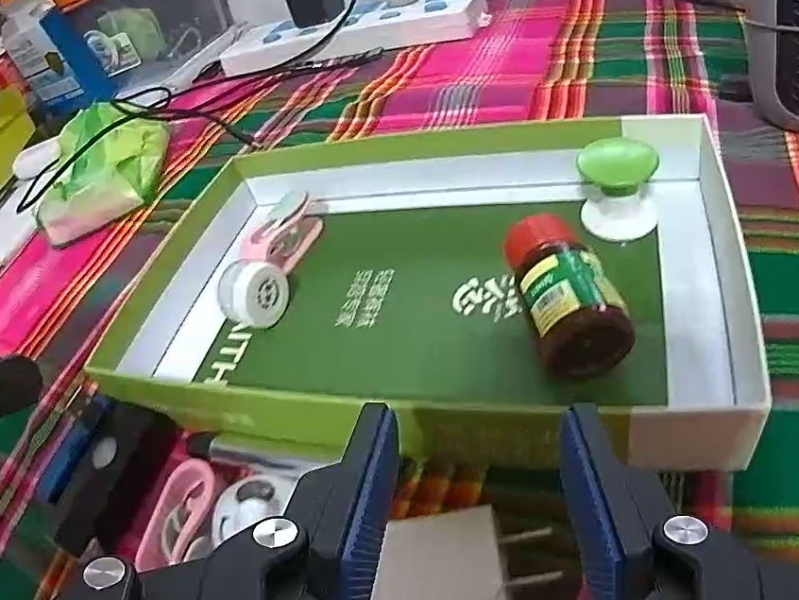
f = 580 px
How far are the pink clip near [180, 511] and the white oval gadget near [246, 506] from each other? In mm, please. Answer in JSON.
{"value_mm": 38}
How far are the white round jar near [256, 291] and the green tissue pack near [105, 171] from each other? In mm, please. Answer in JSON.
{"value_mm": 206}
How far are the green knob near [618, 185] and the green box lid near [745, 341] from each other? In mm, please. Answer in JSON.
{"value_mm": 81}
